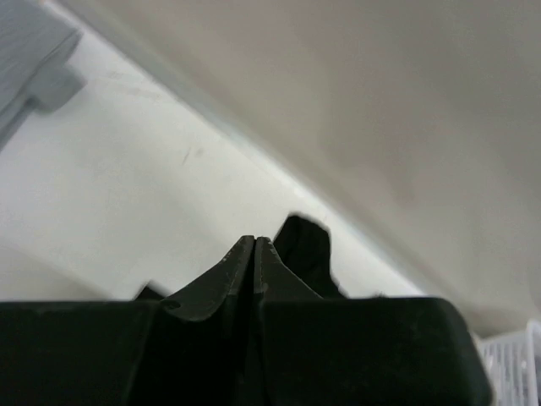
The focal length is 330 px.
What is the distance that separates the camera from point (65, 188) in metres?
0.321

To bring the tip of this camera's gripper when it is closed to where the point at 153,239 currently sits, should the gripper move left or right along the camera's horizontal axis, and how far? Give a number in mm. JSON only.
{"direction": "left", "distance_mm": 114}

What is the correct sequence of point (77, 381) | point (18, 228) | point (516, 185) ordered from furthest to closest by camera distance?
point (516, 185), point (18, 228), point (77, 381)

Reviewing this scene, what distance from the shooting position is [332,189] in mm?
474

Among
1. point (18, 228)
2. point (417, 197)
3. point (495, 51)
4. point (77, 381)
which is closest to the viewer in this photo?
point (77, 381)

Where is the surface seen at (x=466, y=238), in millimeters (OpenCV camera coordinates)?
(278, 42, 449)

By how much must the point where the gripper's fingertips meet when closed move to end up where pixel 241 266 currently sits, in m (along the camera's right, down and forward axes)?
(-0.002, 0.002, -0.046)

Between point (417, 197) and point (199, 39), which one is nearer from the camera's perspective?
point (199, 39)

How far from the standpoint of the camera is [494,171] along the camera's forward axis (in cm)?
34.9

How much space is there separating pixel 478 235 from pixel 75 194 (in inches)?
19.24

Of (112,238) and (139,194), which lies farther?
(139,194)

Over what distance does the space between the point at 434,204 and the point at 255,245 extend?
367mm

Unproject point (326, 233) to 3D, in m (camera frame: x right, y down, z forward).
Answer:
(0.094, 0.038, 0.498)

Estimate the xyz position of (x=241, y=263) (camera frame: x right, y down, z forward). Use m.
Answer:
(-0.007, 0.018, 0.107)

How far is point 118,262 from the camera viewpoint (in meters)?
0.328

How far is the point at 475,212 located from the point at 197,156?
35.4 centimetres

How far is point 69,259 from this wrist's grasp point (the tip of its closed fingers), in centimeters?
23.8

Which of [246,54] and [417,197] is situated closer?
[246,54]

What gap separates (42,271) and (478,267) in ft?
1.834

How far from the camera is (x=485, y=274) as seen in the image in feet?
1.636

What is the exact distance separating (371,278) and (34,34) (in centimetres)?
53.2

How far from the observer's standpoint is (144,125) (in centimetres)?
38.7

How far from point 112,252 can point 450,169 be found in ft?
1.227

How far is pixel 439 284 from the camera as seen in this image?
1.877 feet

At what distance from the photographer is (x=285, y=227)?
1.496ft

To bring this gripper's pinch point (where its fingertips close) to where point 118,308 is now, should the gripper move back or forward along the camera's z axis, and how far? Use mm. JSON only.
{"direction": "back", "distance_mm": 116}

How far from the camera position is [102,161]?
348mm
